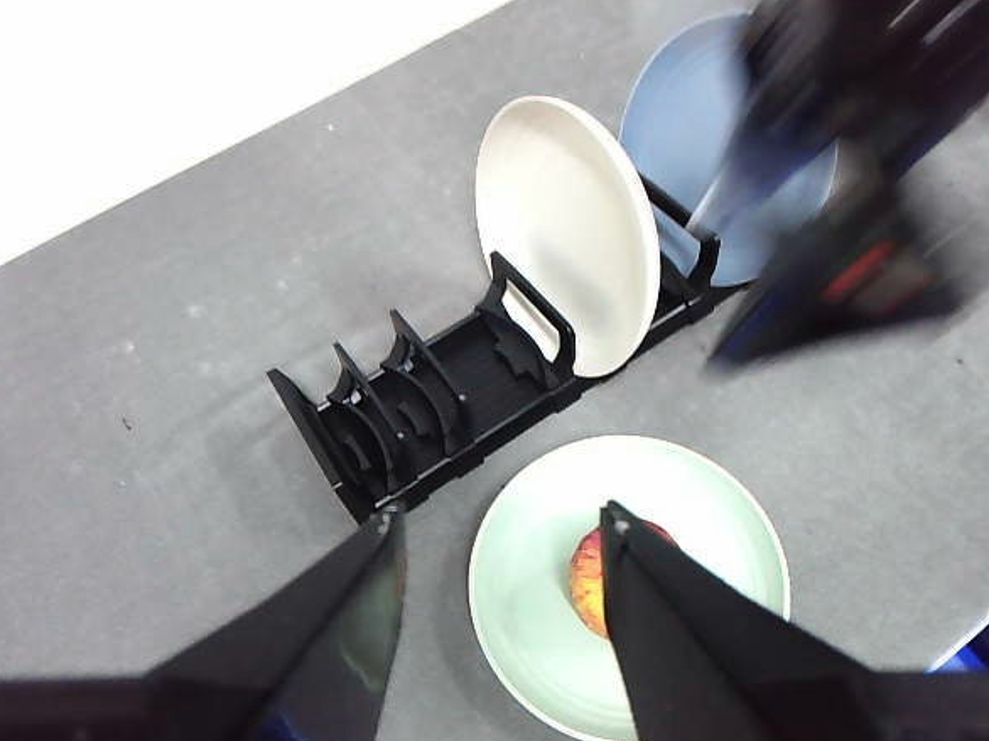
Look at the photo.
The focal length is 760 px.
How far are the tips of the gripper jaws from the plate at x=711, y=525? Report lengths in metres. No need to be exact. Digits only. 0.42
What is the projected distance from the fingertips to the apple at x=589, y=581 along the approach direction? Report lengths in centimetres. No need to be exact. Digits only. 27
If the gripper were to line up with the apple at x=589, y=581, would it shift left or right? right
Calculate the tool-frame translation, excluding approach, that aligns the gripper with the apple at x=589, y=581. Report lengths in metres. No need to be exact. 0.05 to the right; 0.20 down
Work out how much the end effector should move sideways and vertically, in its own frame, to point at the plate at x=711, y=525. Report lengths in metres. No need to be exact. 0.14 to the right; 0.21 down
